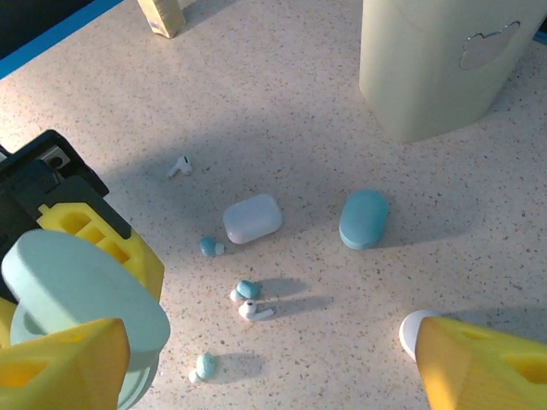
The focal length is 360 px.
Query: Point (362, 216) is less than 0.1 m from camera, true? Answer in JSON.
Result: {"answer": false}
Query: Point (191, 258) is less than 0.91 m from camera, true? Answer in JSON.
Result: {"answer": true}
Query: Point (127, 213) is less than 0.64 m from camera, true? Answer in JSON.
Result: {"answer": true}
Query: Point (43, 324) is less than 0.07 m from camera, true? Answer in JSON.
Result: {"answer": false}
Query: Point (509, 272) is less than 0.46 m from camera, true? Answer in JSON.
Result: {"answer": true}
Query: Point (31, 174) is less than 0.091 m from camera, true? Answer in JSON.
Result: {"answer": false}
